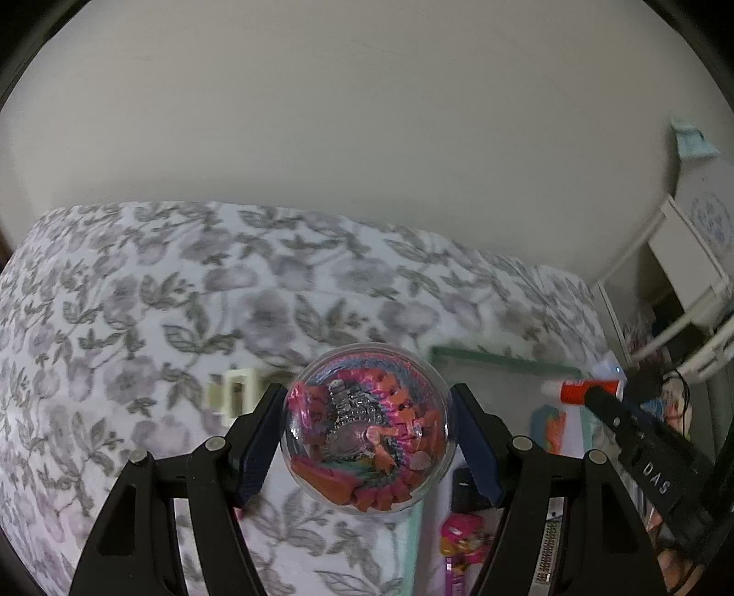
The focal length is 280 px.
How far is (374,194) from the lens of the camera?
379 mm

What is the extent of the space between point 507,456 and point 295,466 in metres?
0.072

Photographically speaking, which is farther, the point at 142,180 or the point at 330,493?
the point at 142,180

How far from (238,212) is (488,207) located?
0.373 metres

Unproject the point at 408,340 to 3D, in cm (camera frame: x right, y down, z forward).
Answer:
(4.6, 2.8, 30.1)

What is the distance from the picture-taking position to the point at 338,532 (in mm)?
186

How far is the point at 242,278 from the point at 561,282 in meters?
0.519

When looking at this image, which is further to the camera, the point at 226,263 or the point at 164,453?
the point at 226,263

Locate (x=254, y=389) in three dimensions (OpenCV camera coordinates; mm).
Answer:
(-91, 61, 214)

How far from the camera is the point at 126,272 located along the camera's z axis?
273mm

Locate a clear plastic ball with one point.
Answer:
(369,429)

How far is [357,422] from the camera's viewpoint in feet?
0.322

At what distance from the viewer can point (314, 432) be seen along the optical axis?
94 mm

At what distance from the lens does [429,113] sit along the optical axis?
0.920 feet

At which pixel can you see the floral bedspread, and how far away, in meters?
[161,298], 0.267 meters

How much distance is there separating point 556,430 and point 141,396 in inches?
17.38

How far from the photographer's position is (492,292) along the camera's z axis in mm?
369

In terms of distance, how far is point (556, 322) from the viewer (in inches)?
14.46
